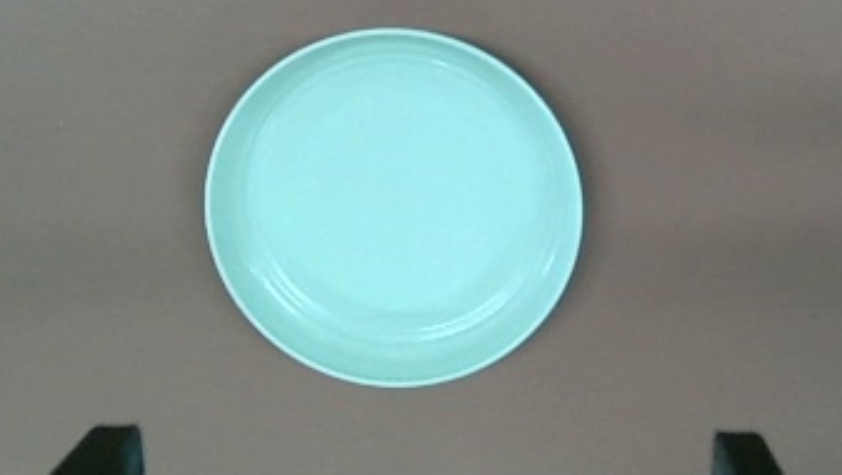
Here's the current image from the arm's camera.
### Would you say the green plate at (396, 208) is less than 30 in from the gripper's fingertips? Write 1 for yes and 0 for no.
1

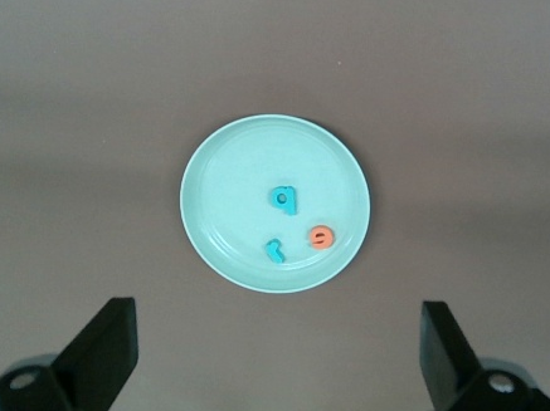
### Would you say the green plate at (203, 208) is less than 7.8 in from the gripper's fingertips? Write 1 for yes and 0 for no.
0

